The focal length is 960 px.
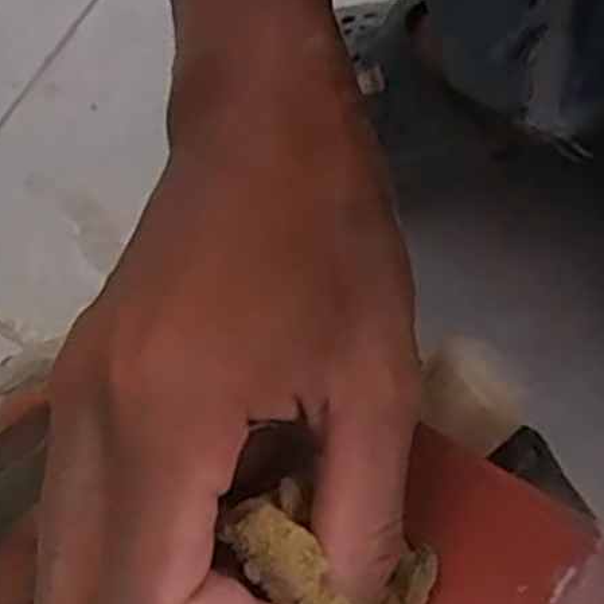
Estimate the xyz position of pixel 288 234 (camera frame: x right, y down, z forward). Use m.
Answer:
(-0.003, -0.014, 0.198)

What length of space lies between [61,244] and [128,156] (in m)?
0.063

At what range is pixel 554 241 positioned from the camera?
1.643 ft

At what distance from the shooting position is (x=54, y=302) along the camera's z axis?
19.28 inches

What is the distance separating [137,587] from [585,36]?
0.170 metres

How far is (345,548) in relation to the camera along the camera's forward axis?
0.685ft

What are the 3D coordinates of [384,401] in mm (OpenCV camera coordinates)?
(17, 22, 209)

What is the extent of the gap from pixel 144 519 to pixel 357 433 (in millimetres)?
54

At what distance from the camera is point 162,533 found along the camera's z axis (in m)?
0.177

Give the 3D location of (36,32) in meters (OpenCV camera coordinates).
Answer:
(-0.160, -0.163, 0.570)

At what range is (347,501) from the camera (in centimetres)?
20.9

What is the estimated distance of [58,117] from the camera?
546mm

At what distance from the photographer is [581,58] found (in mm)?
250

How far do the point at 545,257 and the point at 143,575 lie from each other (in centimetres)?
36.4

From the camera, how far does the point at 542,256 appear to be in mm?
501

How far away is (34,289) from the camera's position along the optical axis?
0.495 m

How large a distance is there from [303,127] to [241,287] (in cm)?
4.7
